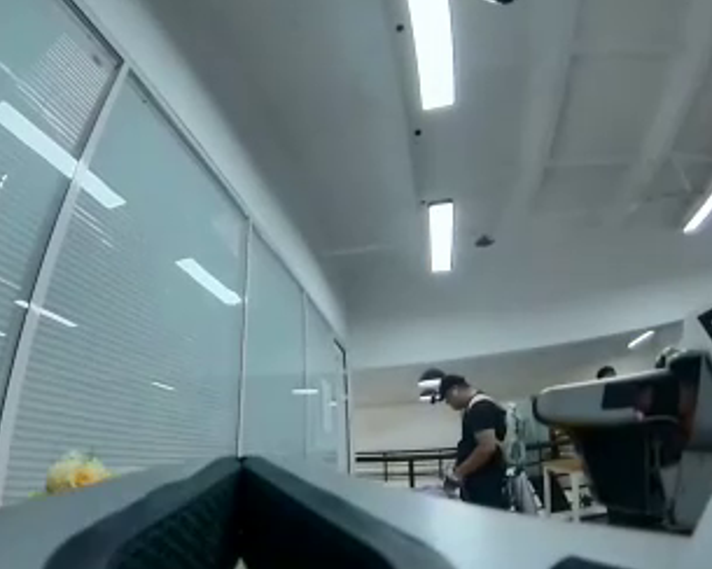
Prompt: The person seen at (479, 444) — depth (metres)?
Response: 2.17 m

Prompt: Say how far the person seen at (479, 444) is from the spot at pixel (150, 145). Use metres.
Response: 2.40 m

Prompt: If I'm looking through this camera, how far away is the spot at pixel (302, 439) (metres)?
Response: 2.21 m

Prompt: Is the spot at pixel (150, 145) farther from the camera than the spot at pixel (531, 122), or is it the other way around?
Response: The spot at pixel (531, 122)

